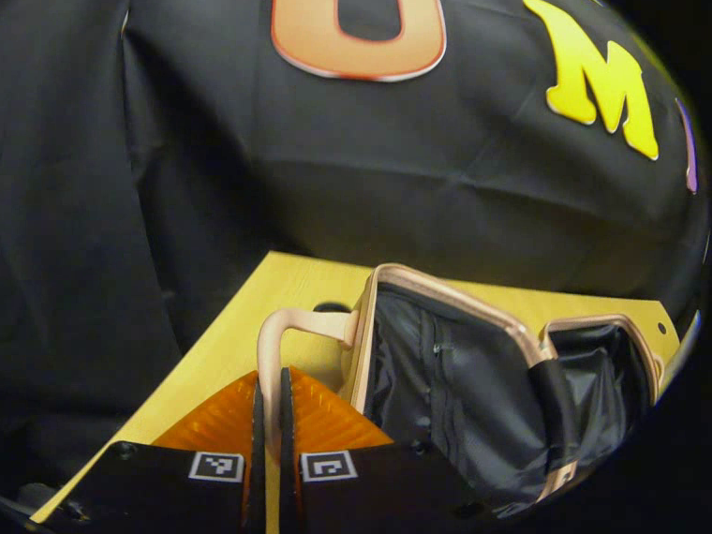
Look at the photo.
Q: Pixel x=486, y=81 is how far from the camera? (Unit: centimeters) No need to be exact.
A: 32
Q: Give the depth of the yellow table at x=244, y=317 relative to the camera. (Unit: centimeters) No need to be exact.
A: 30
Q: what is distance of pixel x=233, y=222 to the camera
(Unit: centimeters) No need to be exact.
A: 45
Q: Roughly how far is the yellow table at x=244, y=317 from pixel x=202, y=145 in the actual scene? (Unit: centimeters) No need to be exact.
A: 30
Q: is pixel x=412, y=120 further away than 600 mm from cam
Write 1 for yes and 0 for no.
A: 0
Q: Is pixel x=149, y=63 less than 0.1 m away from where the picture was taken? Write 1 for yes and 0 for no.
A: 0
